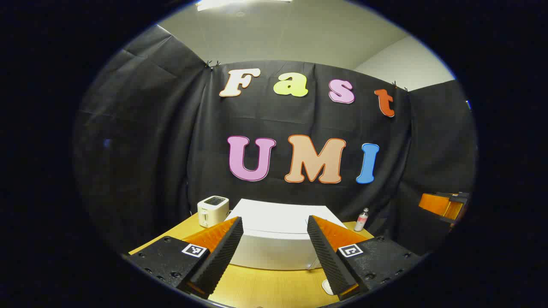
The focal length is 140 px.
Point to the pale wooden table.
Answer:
(265, 286)

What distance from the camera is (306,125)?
2.535 ft

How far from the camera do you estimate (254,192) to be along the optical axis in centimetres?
79.5

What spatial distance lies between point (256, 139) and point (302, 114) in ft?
1.08

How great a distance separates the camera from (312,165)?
746 mm

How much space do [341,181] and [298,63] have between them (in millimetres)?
994

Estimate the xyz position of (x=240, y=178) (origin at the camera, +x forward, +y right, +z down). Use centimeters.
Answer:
(80.5, -20.4, 15.1)

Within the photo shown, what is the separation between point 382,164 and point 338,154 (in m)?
0.33

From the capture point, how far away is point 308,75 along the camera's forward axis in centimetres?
78.2

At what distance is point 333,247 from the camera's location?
0.07 metres

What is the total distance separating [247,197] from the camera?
0.80 metres

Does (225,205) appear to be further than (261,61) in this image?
No

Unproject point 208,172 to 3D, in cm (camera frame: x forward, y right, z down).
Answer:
(81.6, -42.5, 11.7)

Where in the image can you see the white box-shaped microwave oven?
(278,239)

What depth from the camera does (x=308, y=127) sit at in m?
0.77

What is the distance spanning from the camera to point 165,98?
0.55 m

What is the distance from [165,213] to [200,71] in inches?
47.92

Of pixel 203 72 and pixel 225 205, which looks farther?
pixel 203 72
